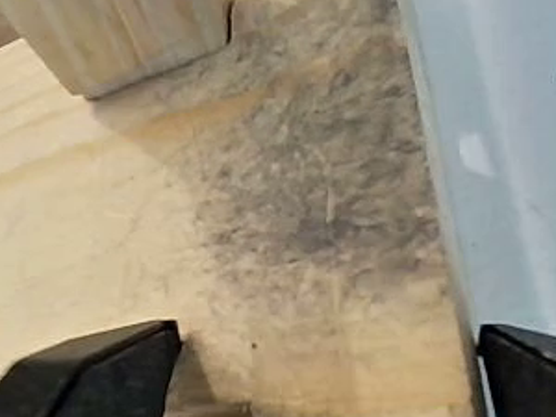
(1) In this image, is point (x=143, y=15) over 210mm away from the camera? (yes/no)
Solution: No
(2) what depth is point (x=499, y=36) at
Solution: 146mm
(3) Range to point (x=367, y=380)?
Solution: 83mm
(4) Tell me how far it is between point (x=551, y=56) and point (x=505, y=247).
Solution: 50mm
